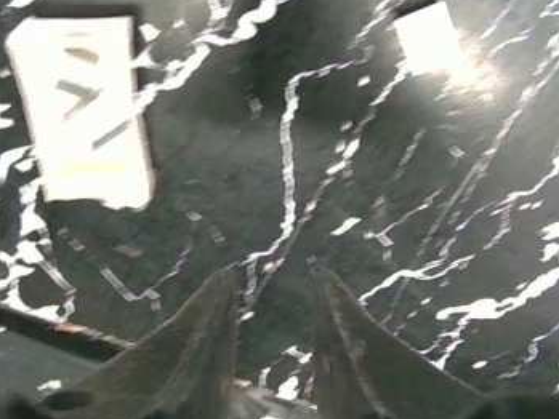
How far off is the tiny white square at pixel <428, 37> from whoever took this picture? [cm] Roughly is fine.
I'd say 17 centimeters.
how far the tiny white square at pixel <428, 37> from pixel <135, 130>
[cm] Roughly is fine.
approx 9 centimeters
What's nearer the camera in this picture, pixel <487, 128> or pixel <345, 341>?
Pixel <345, 341>, by the look of it.
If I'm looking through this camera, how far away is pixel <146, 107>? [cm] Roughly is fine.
It's 19 centimeters away.
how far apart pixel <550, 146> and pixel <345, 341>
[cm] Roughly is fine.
My estimate is 12 centimeters.
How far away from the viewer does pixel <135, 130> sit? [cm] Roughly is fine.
Estimated at 19 centimeters.
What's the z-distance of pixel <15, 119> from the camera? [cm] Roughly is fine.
About 19 centimeters.
